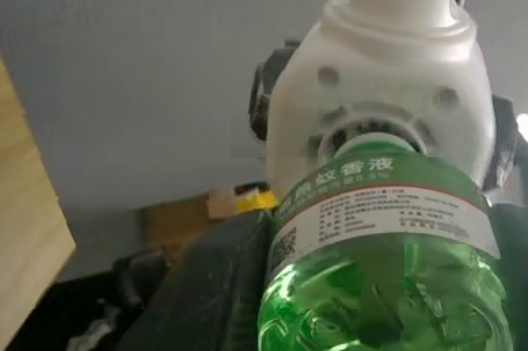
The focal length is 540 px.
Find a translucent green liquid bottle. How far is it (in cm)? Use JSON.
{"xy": [383, 327], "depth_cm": 8.1}
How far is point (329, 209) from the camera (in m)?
0.08
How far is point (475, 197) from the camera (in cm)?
8.8
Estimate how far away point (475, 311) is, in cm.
7.9
